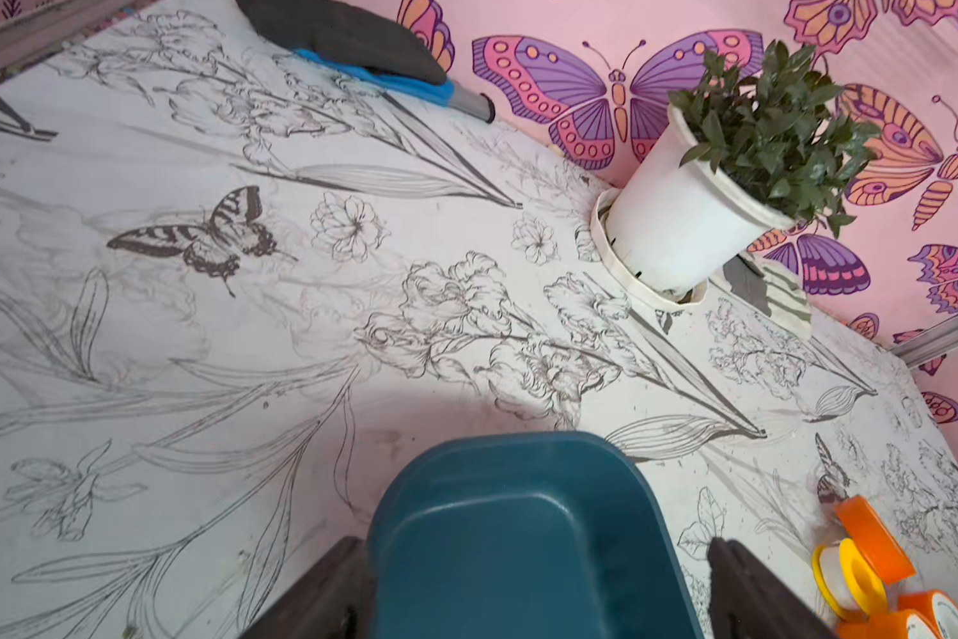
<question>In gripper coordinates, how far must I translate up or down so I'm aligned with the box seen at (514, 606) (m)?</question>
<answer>You'd move 0.159 m down.</answer>
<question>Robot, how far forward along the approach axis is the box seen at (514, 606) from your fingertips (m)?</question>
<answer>About 0.087 m along the axis.</answer>
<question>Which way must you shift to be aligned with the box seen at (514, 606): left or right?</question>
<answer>left</answer>
